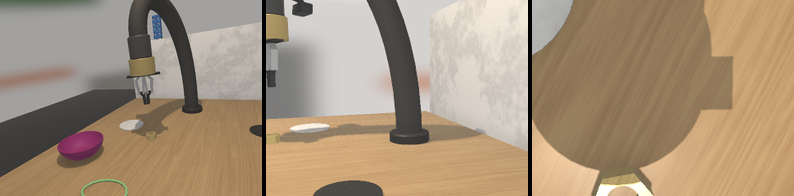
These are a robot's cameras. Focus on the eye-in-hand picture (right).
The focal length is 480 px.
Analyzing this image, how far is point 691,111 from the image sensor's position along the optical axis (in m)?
0.296

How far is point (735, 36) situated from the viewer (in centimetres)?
29.4

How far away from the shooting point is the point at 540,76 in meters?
0.281

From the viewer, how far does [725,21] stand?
0.959 ft

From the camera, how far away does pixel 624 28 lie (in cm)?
28.4

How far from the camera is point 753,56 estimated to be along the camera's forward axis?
29.7 cm

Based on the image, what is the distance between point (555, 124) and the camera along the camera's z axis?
0.936ft

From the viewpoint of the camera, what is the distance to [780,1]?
0.295 m

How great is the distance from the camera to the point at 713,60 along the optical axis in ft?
0.964
